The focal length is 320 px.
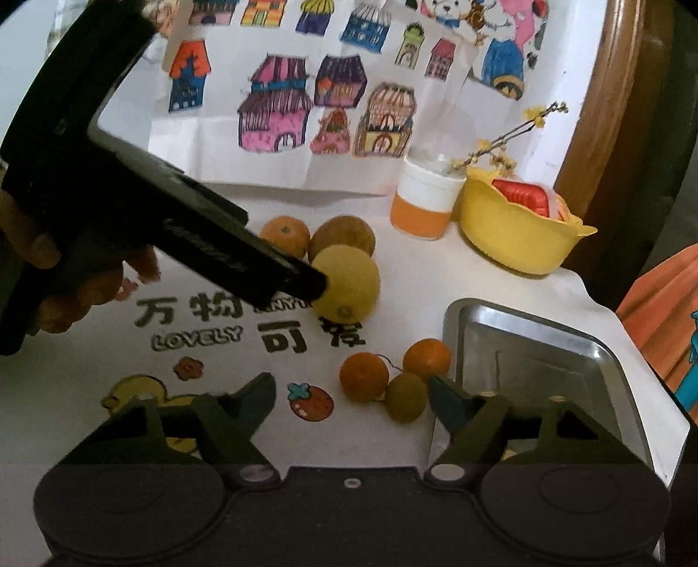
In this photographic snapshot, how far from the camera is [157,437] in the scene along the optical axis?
0.061 m

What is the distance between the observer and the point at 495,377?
0.240 metres

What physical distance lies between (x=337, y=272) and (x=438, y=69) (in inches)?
12.78

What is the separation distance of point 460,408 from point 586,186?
52.1 centimetres

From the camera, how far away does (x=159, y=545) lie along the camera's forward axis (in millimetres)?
32

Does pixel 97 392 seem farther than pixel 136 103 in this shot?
No

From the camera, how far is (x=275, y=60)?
25.7 cm

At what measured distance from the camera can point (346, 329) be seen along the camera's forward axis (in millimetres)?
249

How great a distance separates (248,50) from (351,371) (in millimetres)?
314

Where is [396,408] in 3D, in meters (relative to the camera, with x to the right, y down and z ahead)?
(0.025, 0.063, 0.184)

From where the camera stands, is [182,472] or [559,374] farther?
[559,374]

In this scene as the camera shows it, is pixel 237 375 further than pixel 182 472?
Yes

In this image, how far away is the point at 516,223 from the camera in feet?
1.137

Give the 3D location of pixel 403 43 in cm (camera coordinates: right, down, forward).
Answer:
(6.0, -30.6, 29.3)

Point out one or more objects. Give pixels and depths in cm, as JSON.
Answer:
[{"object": "metal tray", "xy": [567, 349], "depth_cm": 28.2}, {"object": "small green fruit", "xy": [406, 397], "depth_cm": 18.4}, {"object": "lemon", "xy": [349, 281], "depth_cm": 22.3}, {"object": "orange-and-white jar", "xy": [425, 201], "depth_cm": 38.0}, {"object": "yellow bowl", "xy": [519, 231], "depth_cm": 35.2}]

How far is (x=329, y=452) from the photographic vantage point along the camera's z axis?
0.165 meters

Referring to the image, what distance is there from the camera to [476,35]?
30.8 centimetres

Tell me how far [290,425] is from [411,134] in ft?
1.236
